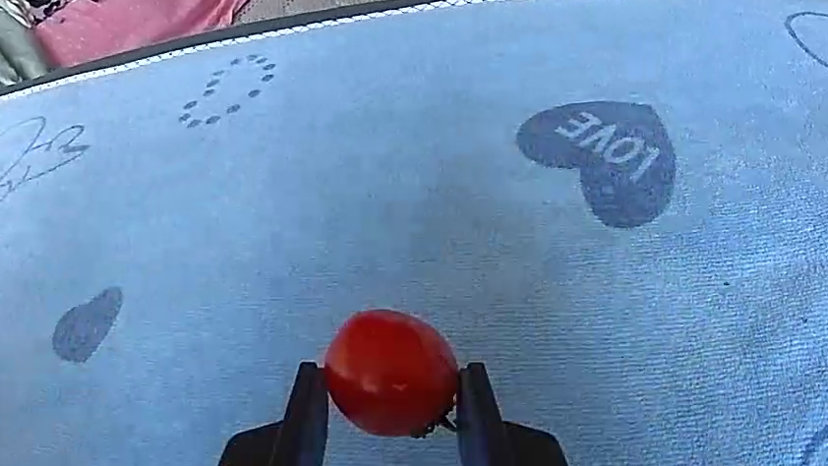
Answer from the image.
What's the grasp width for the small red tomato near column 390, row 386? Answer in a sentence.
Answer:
The real width of the small red tomato near column 390, row 386 is roughly 2.7 cm.
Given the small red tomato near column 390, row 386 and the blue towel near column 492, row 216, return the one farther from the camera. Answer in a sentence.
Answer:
Between the small red tomato near column 390, row 386 and the blue towel near column 492, row 216, the object deeper in the scene is the blue towel.
